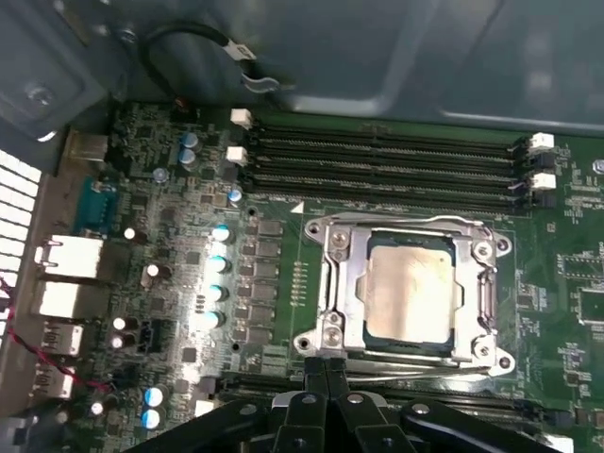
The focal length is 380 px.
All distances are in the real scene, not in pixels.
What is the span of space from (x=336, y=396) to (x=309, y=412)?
18mm

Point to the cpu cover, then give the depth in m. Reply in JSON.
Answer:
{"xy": [344, 284], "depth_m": 0.177}

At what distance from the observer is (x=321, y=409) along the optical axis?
108 mm

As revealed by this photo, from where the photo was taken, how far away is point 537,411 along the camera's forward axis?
0.529 ft

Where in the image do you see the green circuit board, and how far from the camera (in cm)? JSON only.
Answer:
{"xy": [275, 311], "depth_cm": 17.9}

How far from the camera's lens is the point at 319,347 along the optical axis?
0.174 meters

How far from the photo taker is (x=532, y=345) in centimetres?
17.6

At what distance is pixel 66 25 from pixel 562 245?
231 mm

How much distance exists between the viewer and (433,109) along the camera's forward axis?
0.190 m

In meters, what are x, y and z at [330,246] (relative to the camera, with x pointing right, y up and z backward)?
(0.015, -0.008, -0.181)

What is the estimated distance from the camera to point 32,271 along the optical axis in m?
0.153

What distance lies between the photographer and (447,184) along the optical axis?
19.0cm

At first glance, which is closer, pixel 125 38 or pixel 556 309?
pixel 125 38

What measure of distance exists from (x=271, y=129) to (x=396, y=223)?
80 millimetres

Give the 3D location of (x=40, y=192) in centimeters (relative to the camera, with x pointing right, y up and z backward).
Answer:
(-10.9, 1.6, -15.6)

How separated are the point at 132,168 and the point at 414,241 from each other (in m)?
0.149

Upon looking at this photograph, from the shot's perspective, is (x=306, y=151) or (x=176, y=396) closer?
(x=176, y=396)

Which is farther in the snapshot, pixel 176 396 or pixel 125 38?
pixel 176 396

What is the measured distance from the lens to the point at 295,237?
0.187 m
